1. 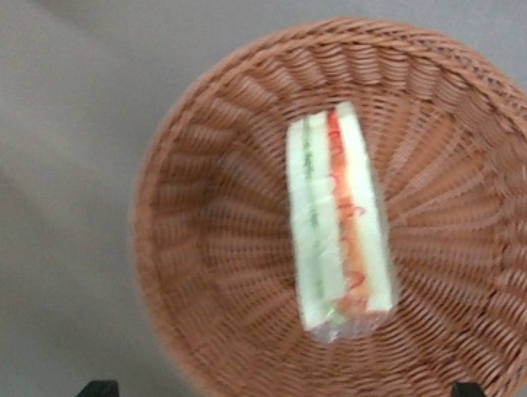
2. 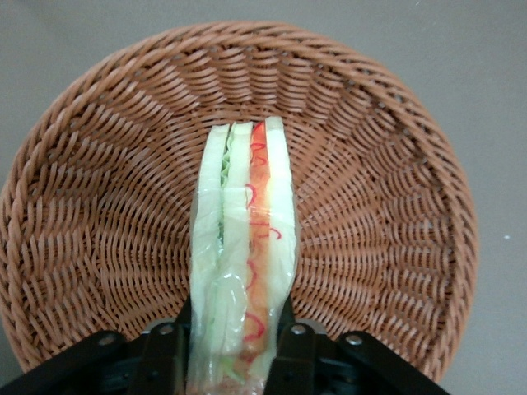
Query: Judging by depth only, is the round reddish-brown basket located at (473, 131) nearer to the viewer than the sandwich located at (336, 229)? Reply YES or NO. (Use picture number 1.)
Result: NO.
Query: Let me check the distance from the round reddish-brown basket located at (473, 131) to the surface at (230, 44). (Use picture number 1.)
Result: Roughly 18.3 centimeters.
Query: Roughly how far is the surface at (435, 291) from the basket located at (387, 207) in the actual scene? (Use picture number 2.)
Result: Roughly 6.5 centimeters.
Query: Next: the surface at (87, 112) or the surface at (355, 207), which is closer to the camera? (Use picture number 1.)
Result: The surface at (355, 207).
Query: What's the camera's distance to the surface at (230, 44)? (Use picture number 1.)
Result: Roughly 40.9 centimeters.
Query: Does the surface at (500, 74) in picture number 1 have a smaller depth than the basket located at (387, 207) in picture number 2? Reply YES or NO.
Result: NO.
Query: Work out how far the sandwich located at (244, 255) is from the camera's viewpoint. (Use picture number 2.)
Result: Roughly 14.1 centimeters.
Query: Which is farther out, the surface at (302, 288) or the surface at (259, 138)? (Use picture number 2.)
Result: The surface at (302, 288).
